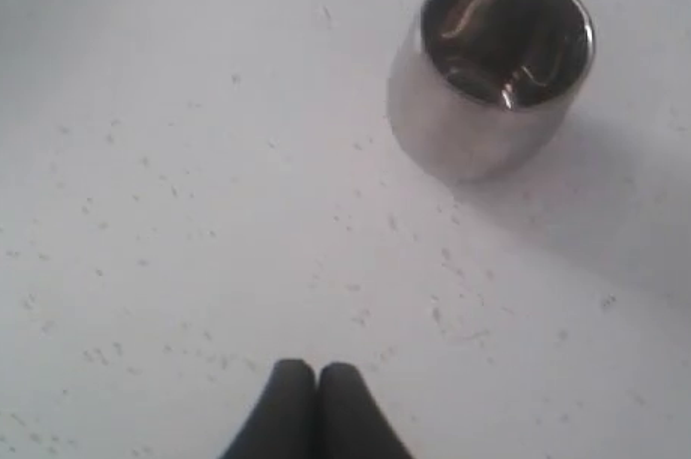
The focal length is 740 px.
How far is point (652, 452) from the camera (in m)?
0.306
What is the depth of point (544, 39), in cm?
30.9
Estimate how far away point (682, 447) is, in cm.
30.7
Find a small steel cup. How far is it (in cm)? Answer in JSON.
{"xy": [496, 56], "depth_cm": 33.0}
